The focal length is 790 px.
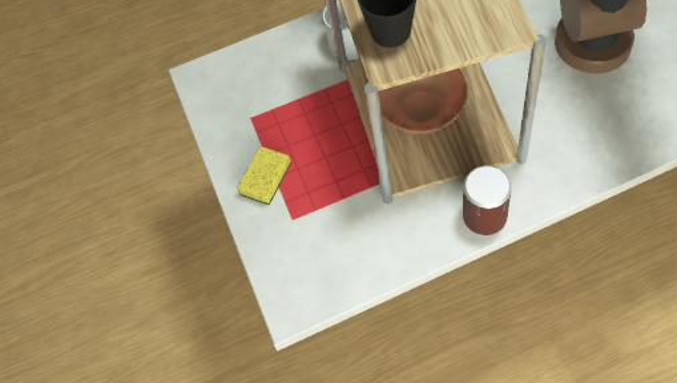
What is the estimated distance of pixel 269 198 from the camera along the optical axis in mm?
1361

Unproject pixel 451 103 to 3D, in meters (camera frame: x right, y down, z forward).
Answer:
(0.202, -0.157, 1.396)

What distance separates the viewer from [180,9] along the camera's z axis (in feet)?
8.097

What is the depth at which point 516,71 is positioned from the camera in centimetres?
143.9

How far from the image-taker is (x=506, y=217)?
4.169ft

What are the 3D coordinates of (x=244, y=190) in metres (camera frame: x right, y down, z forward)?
(-0.160, -0.002, 1.362)

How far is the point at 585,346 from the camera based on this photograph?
1835 millimetres

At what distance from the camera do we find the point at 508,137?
1363 mm

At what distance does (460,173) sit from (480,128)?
0.320 feet

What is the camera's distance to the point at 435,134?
138.3cm

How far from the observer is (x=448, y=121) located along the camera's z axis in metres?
1.331

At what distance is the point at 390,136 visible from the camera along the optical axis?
1.393 meters

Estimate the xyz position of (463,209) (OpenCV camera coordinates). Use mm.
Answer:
(203, 29, 1280)

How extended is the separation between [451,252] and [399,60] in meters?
0.368
